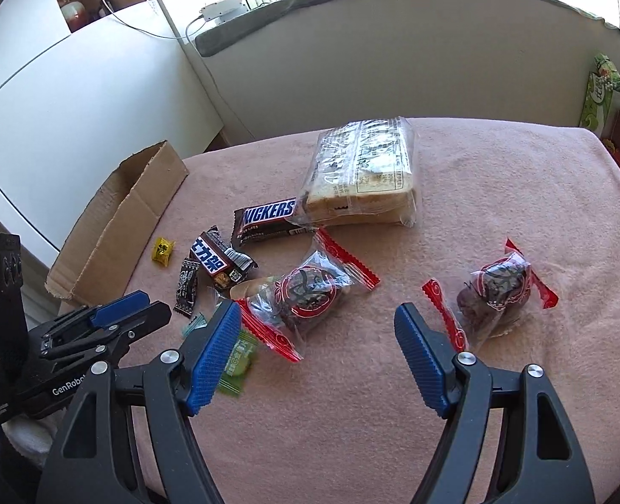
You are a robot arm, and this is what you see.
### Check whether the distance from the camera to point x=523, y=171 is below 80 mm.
no

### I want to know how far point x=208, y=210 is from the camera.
approximately 280 mm

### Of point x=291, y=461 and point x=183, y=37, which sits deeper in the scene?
point x=183, y=37

